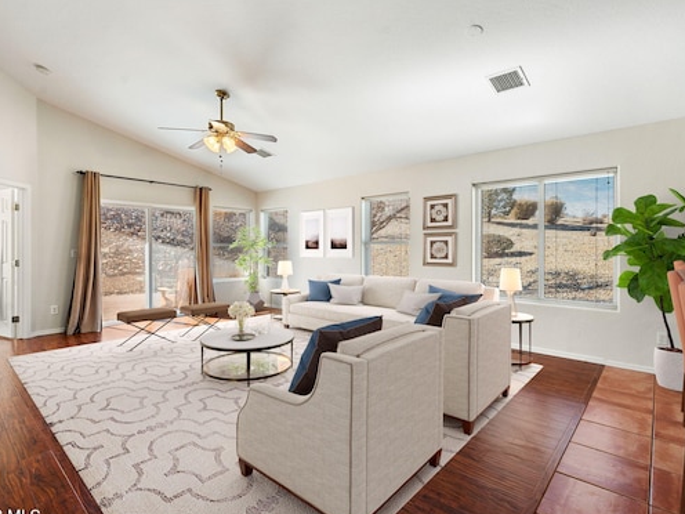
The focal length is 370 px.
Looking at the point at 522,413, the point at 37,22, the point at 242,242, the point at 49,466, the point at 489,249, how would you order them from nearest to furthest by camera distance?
the point at 49,466 → the point at 522,413 → the point at 37,22 → the point at 489,249 → the point at 242,242

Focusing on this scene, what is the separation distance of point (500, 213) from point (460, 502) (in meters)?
3.84

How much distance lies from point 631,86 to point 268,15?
324 centimetres

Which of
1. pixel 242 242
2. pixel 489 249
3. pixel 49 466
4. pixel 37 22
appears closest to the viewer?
pixel 49 466

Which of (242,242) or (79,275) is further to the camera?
(242,242)

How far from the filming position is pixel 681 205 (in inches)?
139

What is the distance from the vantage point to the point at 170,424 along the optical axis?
2.69m

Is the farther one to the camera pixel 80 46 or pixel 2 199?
pixel 2 199

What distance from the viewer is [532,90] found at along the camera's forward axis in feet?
11.3

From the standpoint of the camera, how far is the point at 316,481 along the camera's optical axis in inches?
65.7

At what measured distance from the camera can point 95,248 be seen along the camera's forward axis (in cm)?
575

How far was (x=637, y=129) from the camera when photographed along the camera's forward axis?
12.5 feet

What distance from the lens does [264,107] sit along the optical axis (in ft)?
15.1

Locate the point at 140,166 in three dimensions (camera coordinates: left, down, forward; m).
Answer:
(3.54, -1.59, 6.40)

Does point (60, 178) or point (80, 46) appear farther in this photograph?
point (60, 178)

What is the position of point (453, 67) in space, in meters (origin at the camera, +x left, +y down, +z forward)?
(-1.00, -1.71, 3.25)

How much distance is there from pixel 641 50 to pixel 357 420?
3.43m

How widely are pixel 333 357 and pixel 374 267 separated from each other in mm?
4789

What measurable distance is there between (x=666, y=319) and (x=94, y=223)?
7469mm

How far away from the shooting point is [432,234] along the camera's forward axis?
17.7ft

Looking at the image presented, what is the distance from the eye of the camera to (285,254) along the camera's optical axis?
7781 mm

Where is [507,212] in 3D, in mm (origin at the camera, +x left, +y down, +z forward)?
(-2198, -603, 4836)

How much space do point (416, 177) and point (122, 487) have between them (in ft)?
16.2
